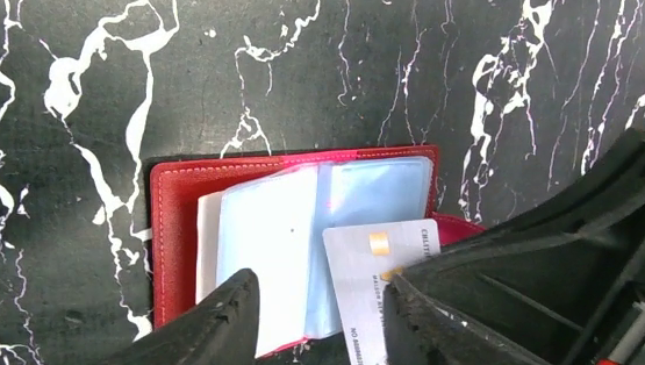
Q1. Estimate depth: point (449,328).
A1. 96 millimetres

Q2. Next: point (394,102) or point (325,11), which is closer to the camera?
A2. Point (325,11)

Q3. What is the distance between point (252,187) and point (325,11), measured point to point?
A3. 83 millimetres

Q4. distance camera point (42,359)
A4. 196 millimetres

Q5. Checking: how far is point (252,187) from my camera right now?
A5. 213 millimetres

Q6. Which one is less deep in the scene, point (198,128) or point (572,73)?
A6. Point (198,128)

